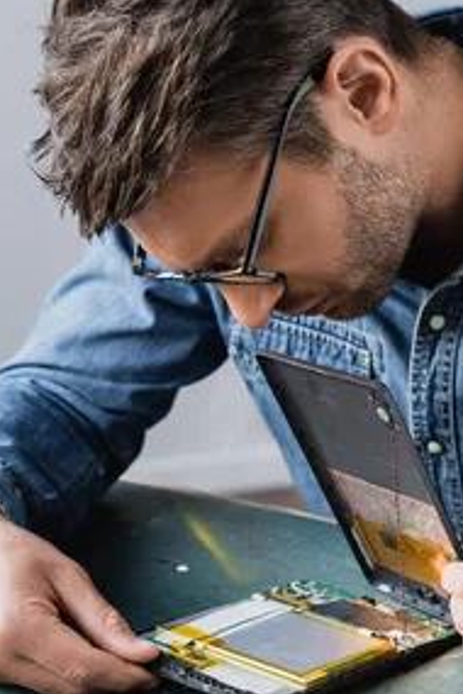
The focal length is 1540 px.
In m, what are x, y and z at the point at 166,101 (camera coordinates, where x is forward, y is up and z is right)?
(1.18, 0.19, -0.05)

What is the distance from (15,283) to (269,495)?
0.75 m

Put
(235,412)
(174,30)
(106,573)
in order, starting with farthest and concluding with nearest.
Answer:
(235,412)
(106,573)
(174,30)

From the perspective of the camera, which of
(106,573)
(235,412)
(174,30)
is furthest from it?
(235,412)

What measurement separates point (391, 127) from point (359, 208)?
80mm

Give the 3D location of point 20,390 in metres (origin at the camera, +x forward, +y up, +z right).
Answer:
(1.62, -0.05, -0.22)

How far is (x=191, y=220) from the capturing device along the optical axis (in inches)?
48.7

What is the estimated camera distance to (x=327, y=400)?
130 centimetres

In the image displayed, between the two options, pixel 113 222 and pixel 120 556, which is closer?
pixel 113 222

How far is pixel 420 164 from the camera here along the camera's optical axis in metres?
1.40

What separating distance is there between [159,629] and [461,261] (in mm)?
487

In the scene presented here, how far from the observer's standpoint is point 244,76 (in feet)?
3.99

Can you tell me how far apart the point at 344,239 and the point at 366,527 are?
0.84 ft

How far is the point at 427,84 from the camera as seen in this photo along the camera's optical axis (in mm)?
1438

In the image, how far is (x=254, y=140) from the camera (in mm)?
1227

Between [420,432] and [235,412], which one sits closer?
[420,432]

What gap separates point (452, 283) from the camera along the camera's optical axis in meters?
1.44

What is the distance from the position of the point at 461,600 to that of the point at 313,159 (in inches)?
14.8

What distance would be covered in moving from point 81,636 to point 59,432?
376mm

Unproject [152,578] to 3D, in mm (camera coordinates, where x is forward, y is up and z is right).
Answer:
(1439, -216, -74)

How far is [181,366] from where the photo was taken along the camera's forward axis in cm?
170

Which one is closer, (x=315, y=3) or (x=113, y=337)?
(x=315, y=3)

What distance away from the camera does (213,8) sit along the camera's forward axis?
1213mm
